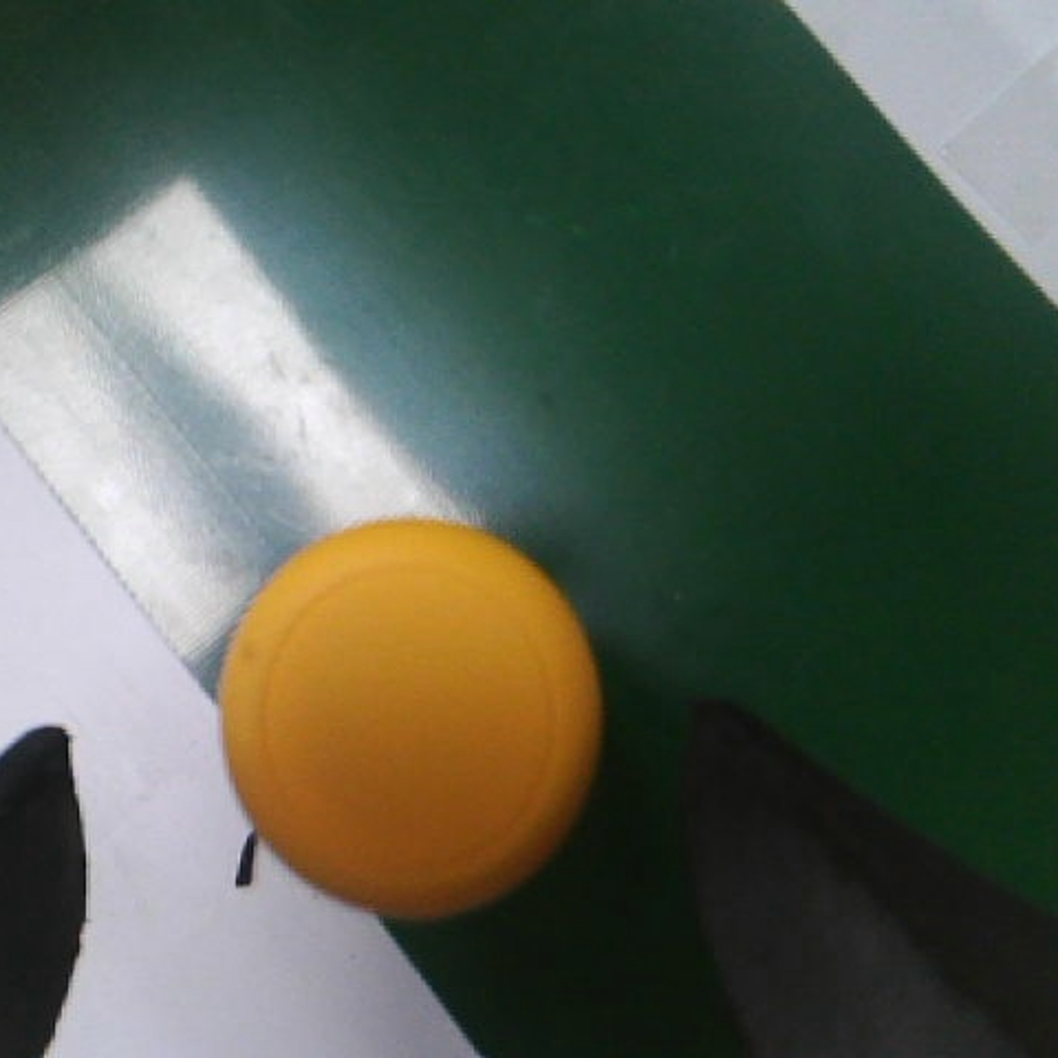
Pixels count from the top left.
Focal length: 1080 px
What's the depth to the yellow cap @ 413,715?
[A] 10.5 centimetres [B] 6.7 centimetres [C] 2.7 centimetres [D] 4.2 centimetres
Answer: A
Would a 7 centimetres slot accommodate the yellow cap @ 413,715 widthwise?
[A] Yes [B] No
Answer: A
